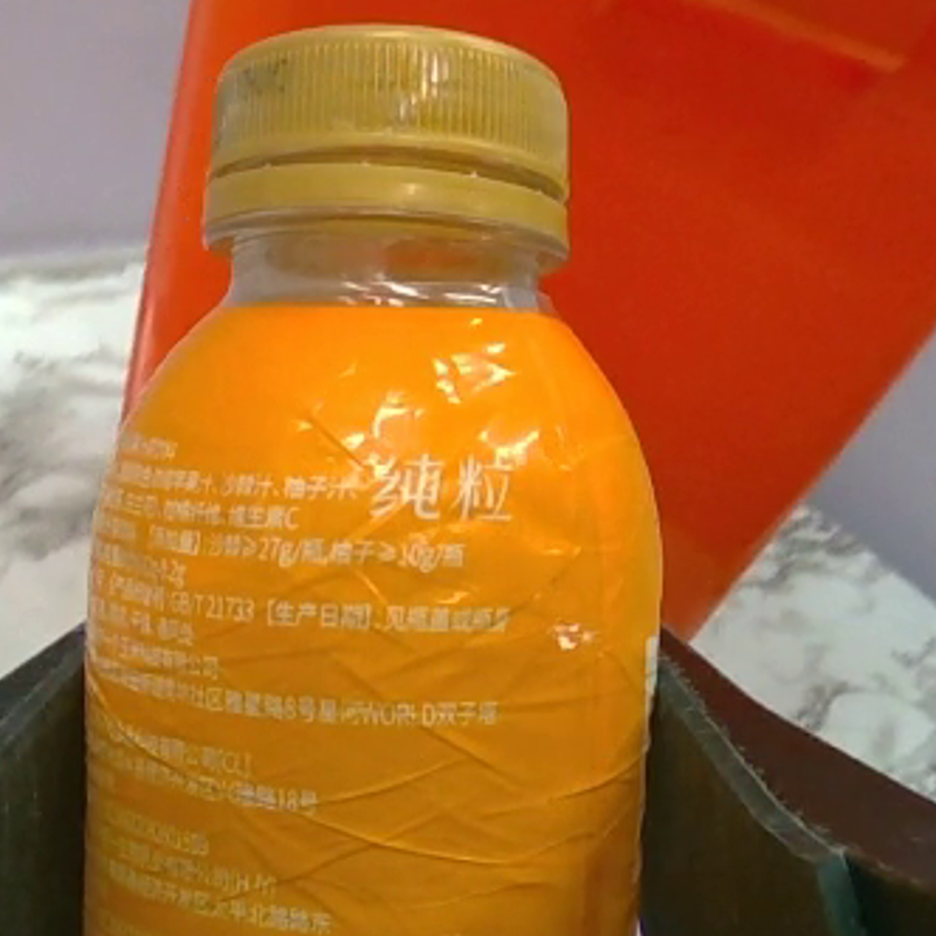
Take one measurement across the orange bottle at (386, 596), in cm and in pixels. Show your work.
True span ≈ 5.7 cm
Opposite edges: (95, 593), (659, 600)
Span in the image = √((659 − 95)² + (600 − 593)²) = 564 px
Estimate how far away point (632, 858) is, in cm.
11.4
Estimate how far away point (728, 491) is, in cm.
38.5
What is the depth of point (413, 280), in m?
0.108
